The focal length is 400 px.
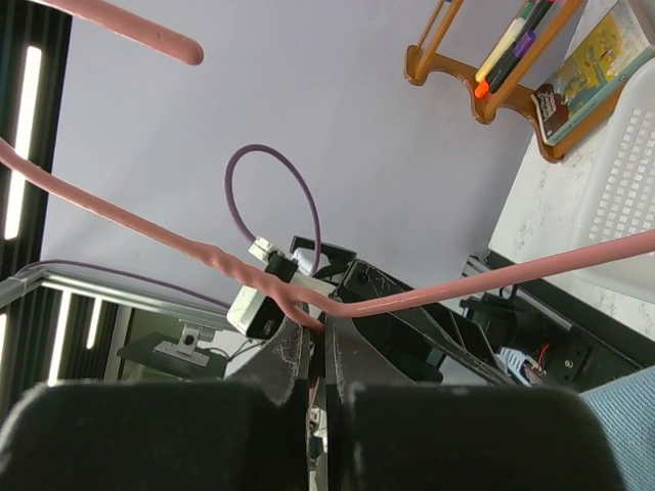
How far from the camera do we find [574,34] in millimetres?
760

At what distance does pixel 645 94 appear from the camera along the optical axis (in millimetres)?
453

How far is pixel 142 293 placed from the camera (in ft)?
2.89

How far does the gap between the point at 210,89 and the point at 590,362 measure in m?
0.80

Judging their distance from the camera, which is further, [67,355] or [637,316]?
[67,355]

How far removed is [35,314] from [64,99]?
115.13 inches

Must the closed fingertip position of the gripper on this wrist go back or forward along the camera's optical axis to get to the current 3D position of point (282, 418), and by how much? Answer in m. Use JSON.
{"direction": "back", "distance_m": 0.104}

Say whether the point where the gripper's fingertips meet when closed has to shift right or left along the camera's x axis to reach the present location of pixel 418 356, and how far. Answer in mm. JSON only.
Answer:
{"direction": "right", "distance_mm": 70}

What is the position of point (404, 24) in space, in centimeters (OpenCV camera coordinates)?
(15.8, -44.3, 78.9)

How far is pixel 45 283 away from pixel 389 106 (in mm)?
814

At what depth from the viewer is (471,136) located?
86.2 centimetres

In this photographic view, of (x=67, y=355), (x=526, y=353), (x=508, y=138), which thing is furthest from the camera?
(x=67, y=355)

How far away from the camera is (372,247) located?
0.91m

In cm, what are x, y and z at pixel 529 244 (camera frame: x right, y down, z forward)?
(38.0, -0.3, 74.0)

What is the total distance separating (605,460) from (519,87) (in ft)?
2.92

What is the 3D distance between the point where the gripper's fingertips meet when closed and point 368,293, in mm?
133

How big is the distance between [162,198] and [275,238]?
0.835 ft

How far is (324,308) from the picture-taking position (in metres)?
0.12

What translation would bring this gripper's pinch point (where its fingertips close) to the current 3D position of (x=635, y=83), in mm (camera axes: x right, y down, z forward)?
(359, -209, 308)

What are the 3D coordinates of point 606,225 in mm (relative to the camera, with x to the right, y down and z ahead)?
(340, -25, 479)

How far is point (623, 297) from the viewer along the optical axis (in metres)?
0.52

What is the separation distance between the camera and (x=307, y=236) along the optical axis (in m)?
0.89

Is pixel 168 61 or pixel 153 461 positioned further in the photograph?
pixel 168 61

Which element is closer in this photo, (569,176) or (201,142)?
(569,176)

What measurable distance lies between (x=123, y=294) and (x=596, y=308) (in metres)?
0.88

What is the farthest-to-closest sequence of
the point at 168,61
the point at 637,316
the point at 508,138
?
the point at 508,138
the point at 168,61
the point at 637,316

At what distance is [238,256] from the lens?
892 mm
